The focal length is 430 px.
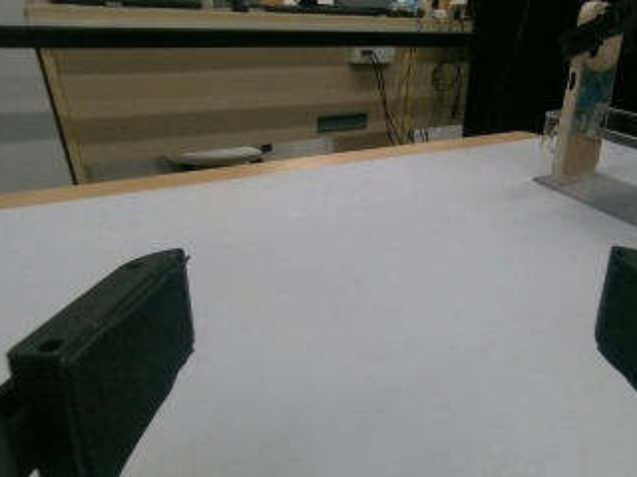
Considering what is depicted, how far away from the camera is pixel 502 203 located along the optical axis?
1.322 feet

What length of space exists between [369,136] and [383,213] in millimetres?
1460

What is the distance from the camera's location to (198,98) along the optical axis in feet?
4.581

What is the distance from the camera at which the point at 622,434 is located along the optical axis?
0.592ft

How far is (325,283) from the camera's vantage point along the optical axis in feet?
0.936

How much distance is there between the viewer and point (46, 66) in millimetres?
1203

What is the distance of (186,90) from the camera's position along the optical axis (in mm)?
1372

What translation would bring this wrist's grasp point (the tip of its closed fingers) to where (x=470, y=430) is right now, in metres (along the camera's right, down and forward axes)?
(0.049, 0.077, 0.072)

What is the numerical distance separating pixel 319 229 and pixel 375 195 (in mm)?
91

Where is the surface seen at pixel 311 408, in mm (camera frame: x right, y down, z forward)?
(-3, 77, 197)

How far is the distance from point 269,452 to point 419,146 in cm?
47.6

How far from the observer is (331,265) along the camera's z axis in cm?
30.5

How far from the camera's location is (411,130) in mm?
1779

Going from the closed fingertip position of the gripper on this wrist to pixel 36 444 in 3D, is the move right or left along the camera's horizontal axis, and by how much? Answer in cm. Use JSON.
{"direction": "left", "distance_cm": 5.5}

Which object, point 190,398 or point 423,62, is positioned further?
point 423,62

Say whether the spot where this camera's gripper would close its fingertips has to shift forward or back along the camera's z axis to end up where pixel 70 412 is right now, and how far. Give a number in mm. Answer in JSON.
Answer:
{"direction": "back", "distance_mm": 53}

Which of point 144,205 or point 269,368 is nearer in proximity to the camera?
point 269,368

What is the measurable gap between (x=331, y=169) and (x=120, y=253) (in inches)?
9.43

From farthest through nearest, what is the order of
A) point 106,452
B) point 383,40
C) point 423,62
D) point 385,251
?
point 423,62 > point 383,40 > point 385,251 > point 106,452

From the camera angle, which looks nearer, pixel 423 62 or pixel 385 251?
pixel 385 251

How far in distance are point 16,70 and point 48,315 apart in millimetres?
1205

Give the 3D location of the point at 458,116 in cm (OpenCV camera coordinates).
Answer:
(60.9, -53.1, 183.0)

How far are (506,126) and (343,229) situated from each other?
1266 millimetres

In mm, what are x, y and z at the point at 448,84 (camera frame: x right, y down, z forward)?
(540, -637, 1746)

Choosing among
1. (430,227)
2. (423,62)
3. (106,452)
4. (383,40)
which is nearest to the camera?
(106,452)

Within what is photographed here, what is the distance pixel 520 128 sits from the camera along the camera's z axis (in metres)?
1.352

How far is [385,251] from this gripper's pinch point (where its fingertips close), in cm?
21.2
